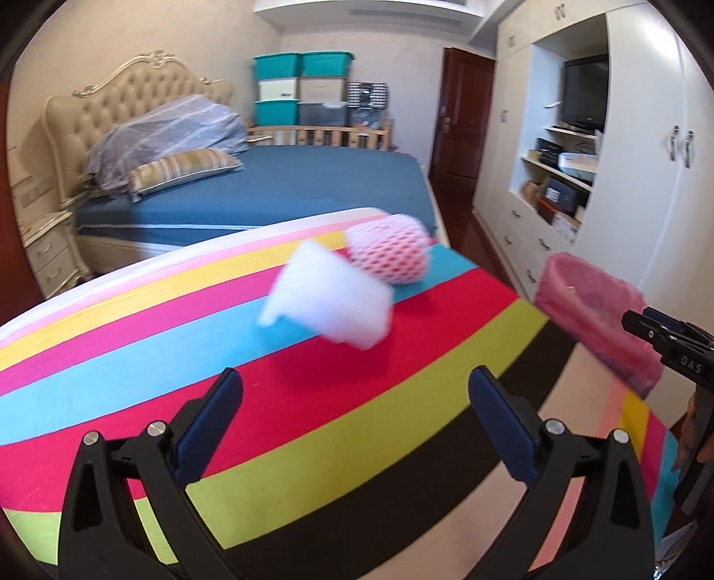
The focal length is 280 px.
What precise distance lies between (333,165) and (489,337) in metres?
1.312

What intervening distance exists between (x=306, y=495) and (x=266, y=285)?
0.184 metres

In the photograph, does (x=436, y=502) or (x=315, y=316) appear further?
(x=315, y=316)

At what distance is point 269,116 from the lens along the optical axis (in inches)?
107.03

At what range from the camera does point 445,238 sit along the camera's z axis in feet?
3.038

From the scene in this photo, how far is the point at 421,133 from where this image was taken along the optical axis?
3323 mm

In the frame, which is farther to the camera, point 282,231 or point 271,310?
point 282,231

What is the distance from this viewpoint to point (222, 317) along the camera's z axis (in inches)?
8.11

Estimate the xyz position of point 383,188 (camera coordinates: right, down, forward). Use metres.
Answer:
(0.106, -0.408, 1.011)

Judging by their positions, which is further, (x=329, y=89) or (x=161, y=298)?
(x=329, y=89)

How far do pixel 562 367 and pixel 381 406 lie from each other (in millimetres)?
171

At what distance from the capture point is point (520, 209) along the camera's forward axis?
5.090 ft

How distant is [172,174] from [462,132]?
3.457 m

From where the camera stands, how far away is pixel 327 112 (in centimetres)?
262.1

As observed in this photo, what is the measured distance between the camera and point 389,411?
6.17 inches

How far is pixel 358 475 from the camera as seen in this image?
0.122 metres

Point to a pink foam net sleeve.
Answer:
(388, 254)

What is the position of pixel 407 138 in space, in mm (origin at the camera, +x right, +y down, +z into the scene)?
(720, -2188, 3393)
